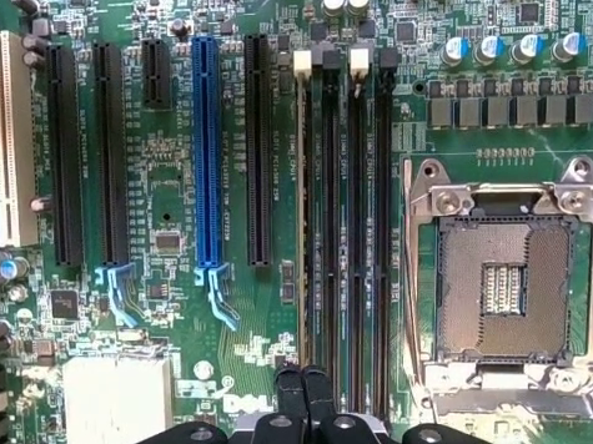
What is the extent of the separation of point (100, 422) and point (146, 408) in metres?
0.021

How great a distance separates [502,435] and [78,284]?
7.38 inches

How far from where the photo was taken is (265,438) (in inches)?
3.89

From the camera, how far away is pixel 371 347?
0.200 meters

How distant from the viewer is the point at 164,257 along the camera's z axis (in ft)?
0.666

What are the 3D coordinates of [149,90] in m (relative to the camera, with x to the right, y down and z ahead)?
(-0.058, -0.052, 0.191)

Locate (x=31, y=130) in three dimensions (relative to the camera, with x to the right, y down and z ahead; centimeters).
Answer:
(-11.1, -3.9, 19.8)

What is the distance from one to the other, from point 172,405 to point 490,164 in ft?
0.539

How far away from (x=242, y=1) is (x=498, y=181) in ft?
0.404

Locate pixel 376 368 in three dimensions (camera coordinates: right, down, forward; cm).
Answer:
(3.2, 6.0, 20.0)

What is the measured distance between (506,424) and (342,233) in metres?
0.102

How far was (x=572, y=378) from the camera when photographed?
196 mm

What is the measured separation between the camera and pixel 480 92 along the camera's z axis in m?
0.196

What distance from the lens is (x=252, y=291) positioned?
0.202 meters

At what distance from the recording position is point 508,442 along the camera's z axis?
0.662 ft

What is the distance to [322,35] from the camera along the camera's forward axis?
0.197 metres

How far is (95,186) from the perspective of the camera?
202 millimetres

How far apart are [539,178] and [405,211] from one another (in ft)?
0.173
